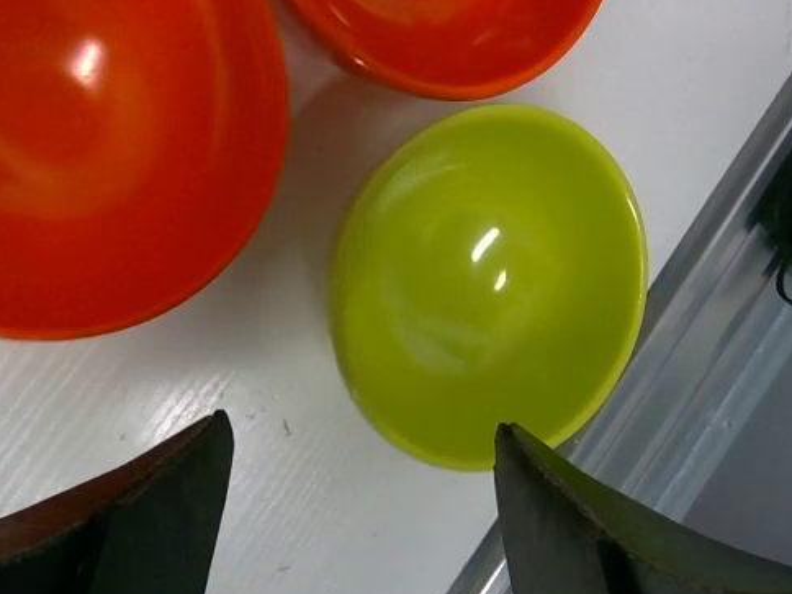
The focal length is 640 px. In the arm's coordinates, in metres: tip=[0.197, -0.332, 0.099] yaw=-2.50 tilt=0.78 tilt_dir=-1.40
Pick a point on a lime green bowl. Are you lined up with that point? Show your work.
Lime green bowl: pixel (486, 280)
Where the gripper would land if it went straight down: (271, 362)
Error right in the picture ~ 0.073 m
Error up in the picture ~ 0.029 m
Picture right, in the arm's axes = (cos(yaw), sin(yaw)) = (cos(-2.50), sin(-2.50)) = (-0.801, -0.598)
Picture up, in the arm's axes = (-sin(yaw), cos(yaw)) = (0.598, -0.801)
Move = error right * picture right + error up * picture up = 0.073 * (-0.801, -0.598) + 0.029 * (0.598, -0.801) = (-0.041, -0.067) m
Target = tip + move = (0.197, -0.332) + (-0.041, -0.067) = (0.156, -0.399) m
Length of the move = sqrt((-0.041)**2 + (-0.067)**2) = 0.079 m
Lined up (within 0.02 m)? 0.079 >= 0.02, so no
